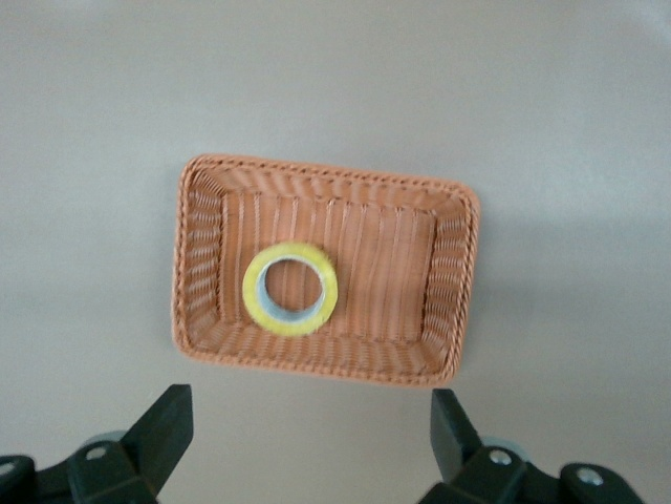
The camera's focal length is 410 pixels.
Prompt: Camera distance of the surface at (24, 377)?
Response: 554 millimetres

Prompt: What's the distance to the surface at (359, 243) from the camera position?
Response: 524 millimetres

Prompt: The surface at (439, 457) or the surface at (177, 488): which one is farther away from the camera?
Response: The surface at (177, 488)

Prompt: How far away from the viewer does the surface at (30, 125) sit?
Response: 515 millimetres

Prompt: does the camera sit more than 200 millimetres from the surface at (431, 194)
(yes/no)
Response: Yes

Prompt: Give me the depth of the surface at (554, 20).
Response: 493 millimetres

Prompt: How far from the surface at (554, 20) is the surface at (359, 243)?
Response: 362 millimetres

